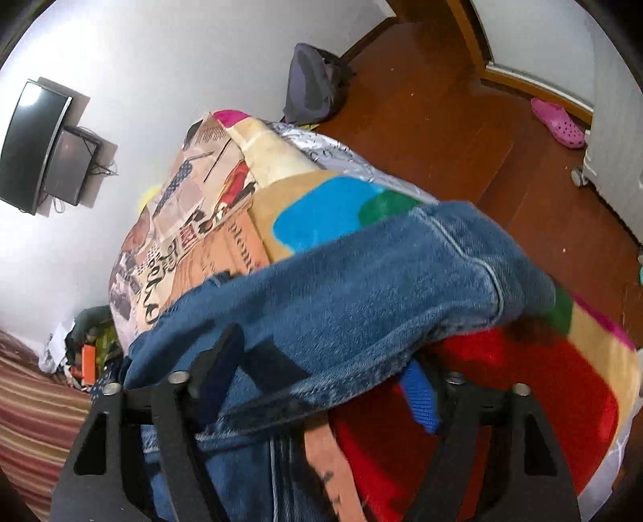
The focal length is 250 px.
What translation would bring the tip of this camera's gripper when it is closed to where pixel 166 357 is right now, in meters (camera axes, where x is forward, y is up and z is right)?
(0.011, -0.027, -0.102)

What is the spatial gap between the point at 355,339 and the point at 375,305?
0.017m

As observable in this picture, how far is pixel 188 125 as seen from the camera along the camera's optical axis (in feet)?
3.517

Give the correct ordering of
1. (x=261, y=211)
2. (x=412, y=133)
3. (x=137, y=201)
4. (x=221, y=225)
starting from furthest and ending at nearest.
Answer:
1. (x=137, y=201)
2. (x=412, y=133)
3. (x=221, y=225)
4. (x=261, y=211)

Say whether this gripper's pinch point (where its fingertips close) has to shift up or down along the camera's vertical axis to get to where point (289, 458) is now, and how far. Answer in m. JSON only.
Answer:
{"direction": "down", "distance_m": 0.062}

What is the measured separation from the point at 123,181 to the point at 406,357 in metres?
1.549

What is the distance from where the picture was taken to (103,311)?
4.198 ft

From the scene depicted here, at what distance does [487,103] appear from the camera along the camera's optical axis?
0.600m

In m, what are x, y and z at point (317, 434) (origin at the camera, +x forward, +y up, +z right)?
(0.106, -0.086, 0.002)

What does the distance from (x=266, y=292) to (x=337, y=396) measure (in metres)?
0.065

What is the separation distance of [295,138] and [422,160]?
47.9 centimetres

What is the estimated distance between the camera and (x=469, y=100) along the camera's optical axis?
2.137ft

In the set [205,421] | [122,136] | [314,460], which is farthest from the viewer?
[122,136]

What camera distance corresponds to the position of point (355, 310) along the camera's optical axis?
0.107 metres

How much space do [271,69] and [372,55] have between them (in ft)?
2.070

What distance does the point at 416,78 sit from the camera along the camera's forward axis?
33.16 inches

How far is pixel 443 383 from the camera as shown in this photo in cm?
7.0

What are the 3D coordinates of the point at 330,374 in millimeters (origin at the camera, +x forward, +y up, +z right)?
(93, -44, 7)

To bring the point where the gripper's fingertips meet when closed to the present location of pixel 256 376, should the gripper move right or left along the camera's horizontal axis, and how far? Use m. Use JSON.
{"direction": "left", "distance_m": 0.028}

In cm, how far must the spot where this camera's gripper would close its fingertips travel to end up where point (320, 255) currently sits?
4.2

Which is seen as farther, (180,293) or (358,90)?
(358,90)

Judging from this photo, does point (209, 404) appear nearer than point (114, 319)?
Yes

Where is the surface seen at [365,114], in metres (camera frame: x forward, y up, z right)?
(0.976, 0.697, 0.240)

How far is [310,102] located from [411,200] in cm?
115.4

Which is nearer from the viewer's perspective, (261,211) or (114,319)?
(261,211)

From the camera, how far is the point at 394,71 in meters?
0.942

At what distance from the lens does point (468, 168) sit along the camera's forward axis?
626 mm
